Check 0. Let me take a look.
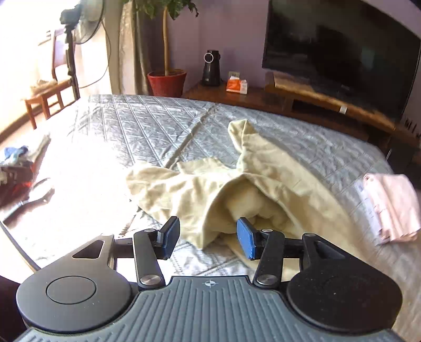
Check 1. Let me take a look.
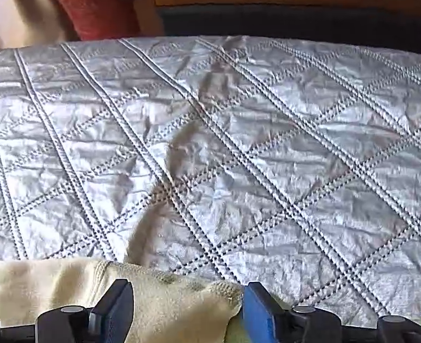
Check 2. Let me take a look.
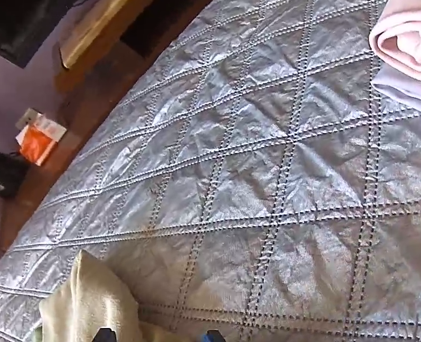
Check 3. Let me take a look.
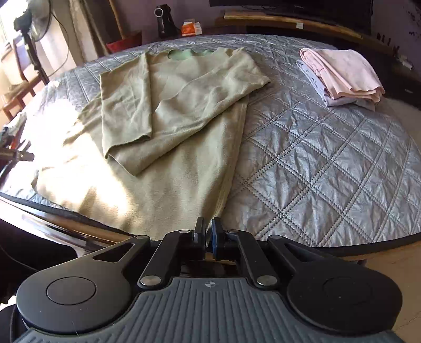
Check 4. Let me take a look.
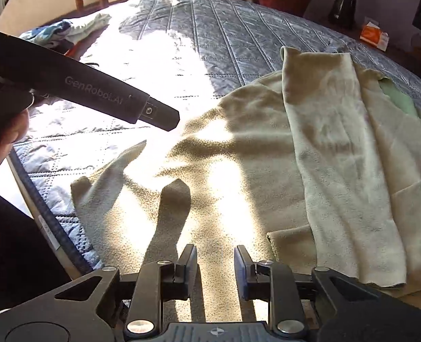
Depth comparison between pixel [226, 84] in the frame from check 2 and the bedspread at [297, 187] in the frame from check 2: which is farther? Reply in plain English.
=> Pixel [226, 84] in the frame from check 2 sits farther back.
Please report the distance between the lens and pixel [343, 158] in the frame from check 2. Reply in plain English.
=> About 188 millimeters from the camera.
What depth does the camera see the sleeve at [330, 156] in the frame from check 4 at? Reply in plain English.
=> Close to 221 millimeters.
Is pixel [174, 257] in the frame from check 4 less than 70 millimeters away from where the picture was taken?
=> no
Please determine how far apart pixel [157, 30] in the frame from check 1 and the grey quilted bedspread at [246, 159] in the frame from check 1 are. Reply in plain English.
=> Straight line: 674 millimeters.
